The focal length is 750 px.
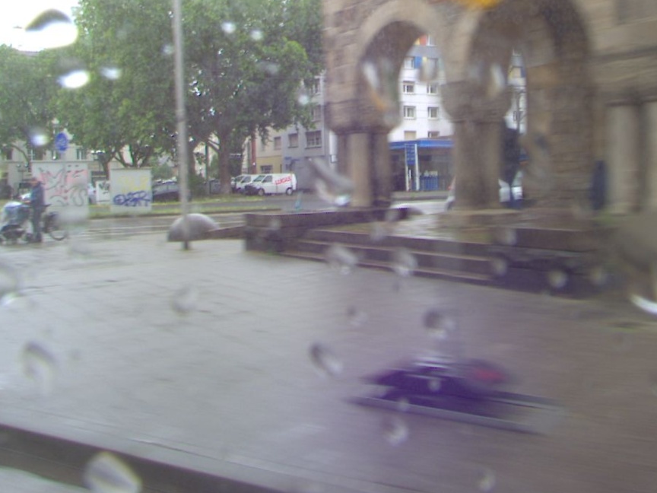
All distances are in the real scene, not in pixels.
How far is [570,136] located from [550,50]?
187 cm

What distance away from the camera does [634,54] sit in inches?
328

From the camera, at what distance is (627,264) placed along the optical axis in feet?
24.8

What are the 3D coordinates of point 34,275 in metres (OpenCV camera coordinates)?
(-4.28, 0.40, 11.01)

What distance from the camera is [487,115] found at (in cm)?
1102

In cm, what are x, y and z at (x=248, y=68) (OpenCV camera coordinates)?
(-601, -1288, 5517)

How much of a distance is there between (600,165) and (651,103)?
6.43m

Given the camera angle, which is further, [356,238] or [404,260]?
[356,238]

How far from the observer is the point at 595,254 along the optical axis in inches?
287

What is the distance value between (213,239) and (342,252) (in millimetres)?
6403

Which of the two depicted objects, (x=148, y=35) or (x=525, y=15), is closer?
(x=525, y=15)

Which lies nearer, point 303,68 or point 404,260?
point 404,260

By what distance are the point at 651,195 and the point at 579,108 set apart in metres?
7.60

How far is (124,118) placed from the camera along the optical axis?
58966 mm

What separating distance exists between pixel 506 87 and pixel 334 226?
144 inches

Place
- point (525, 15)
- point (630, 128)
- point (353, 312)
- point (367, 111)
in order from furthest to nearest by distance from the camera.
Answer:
point (367, 111) → point (525, 15) → point (630, 128) → point (353, 312)

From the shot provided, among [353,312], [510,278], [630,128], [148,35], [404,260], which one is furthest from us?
[148,35]

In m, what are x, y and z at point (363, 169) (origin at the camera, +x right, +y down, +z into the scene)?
(0.63, -1.34, 13.31)

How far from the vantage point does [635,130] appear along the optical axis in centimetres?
867

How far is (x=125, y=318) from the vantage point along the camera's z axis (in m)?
7.59

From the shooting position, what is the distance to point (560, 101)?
15.9m

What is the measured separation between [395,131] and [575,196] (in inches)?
181

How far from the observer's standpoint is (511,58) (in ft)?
36.5
